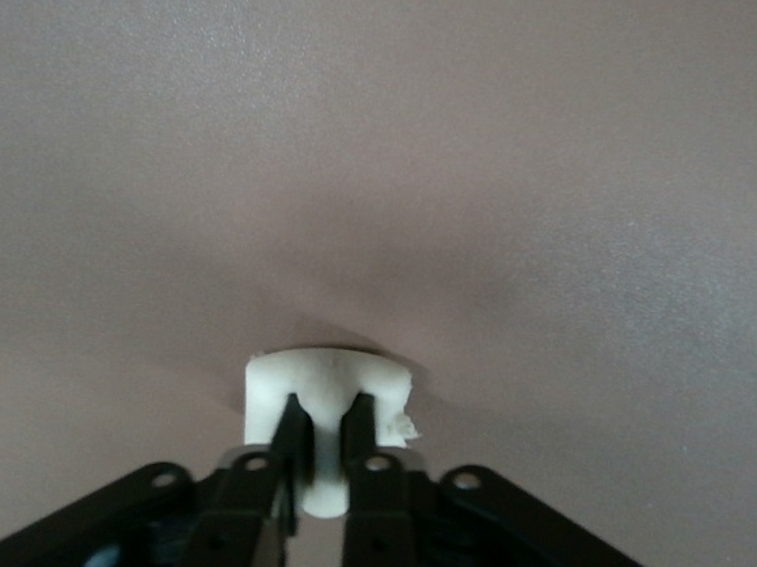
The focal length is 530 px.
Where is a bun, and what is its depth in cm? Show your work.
Pixel: (324, 411)
Endpoints: (330, 347), (330, 517)
Span in the image = 517 - 347 = 170 px
Actual span: about 5.0 cm
Depth = focal length * actual span / span in the image = 530 * 5.0 / 170 = 15.6 cm
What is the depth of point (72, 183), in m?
0.168
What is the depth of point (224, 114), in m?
0.162
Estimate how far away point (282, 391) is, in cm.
16.2
